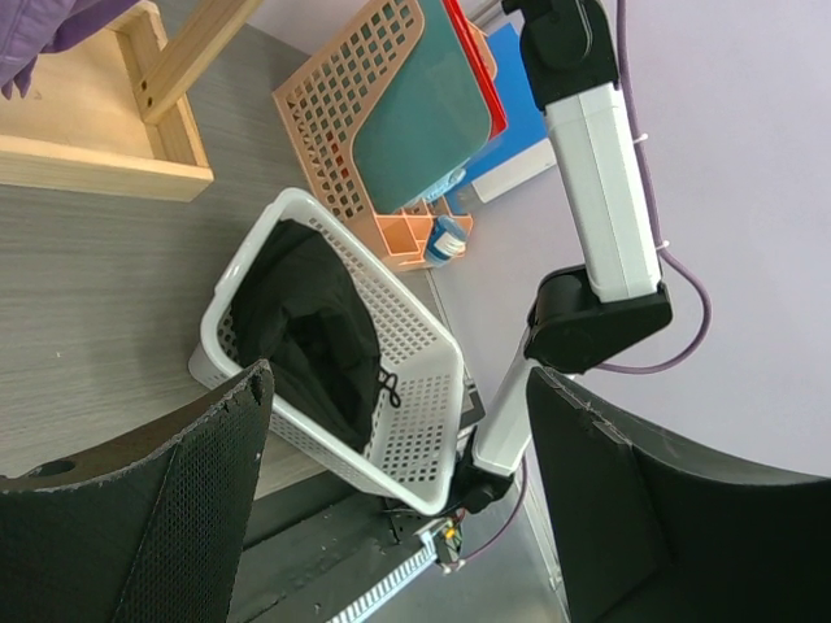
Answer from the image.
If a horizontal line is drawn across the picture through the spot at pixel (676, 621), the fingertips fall above it.
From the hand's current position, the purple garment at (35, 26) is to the left.
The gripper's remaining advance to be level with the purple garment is 10 in.
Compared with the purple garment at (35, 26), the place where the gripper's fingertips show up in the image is lower.
